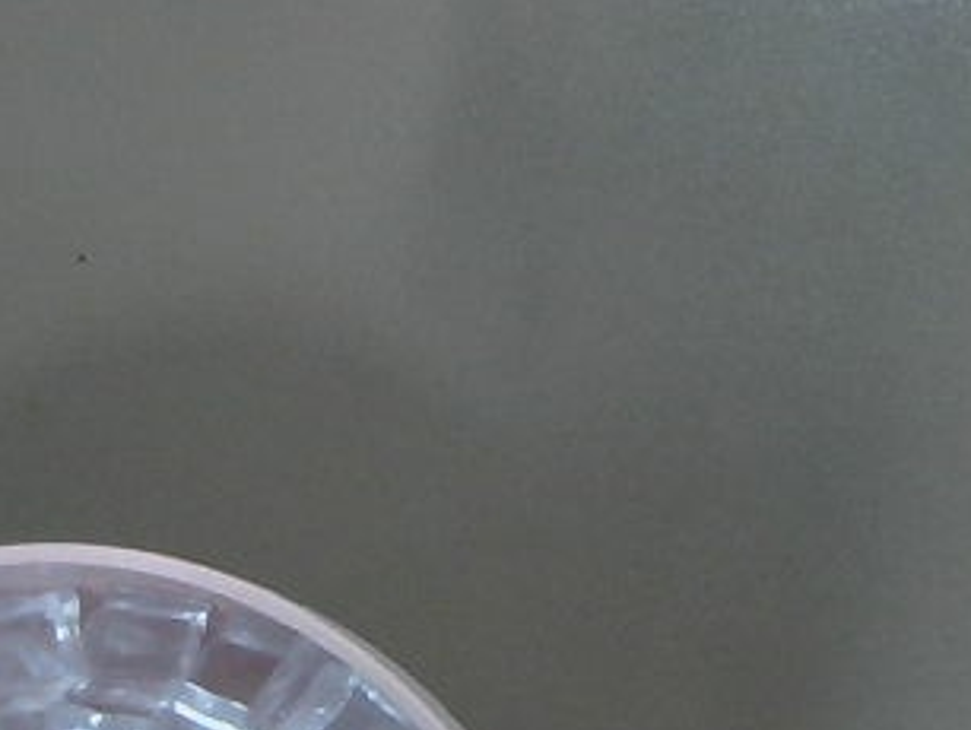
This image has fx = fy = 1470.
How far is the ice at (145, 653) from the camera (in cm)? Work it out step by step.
Physical size ~ 2.4 cm
Edge pixels: (84, 646), (197, 660)
Apparent size = sqrt((197 - 84)**2 + (660 - 646)**2) = 114 px
Distance = focal length * physical size / apparent size = 1470 * 2.4 / 114 = 30.9 cm
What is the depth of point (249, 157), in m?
0.372
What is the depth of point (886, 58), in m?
0.352
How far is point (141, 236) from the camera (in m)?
0.374
